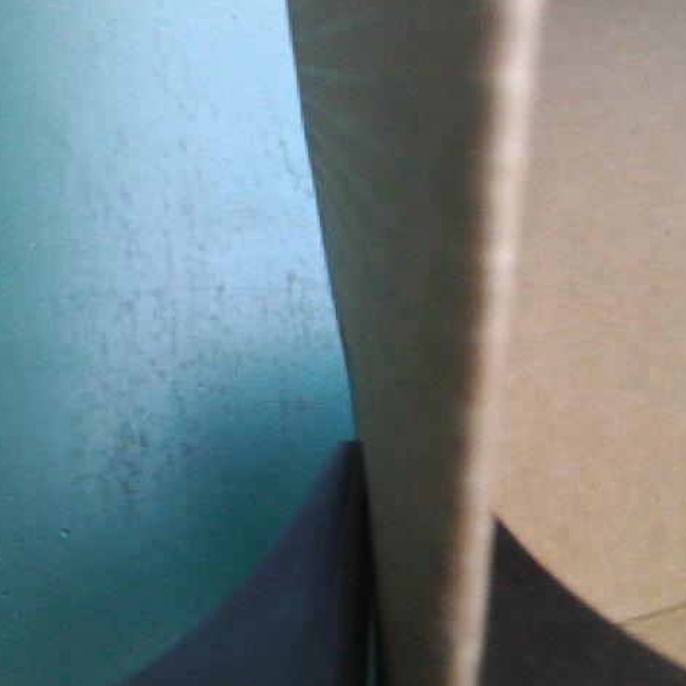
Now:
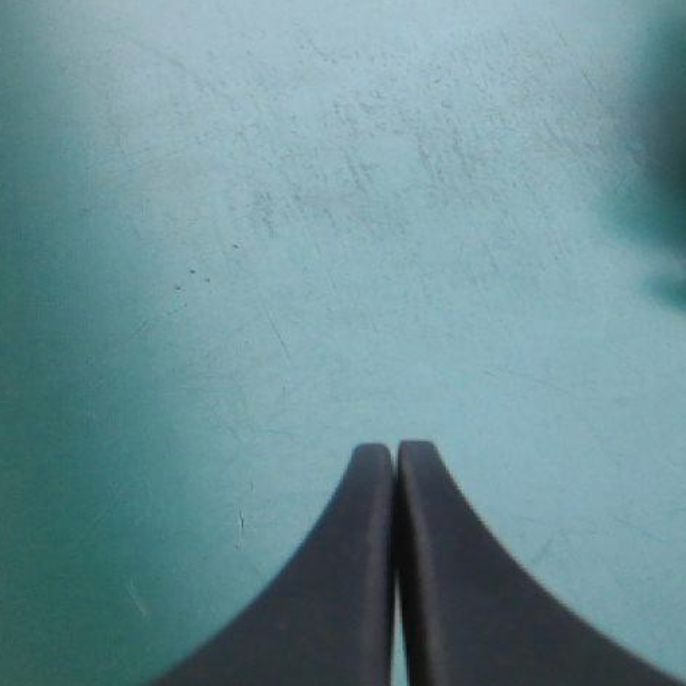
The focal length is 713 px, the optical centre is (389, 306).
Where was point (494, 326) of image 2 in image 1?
out of view
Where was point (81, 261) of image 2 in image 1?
out of view
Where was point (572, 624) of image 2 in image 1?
on the gripper
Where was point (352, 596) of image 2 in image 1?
on the gripper
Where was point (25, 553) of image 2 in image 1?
out of view
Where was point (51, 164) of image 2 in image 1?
out of view
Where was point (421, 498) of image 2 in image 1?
on the gripper
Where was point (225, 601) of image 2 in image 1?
out of view
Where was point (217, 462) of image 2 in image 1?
out of view
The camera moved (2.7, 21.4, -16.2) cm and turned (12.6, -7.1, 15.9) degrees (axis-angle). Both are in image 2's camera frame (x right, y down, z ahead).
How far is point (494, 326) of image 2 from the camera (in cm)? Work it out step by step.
In image 1: out of view, so can't triangulate
Depth by eye ~ 40.4 cm
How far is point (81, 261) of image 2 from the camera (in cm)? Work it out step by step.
In image 1: out of view, so can't triangulate
Depth by eye ~ 39.8 cm
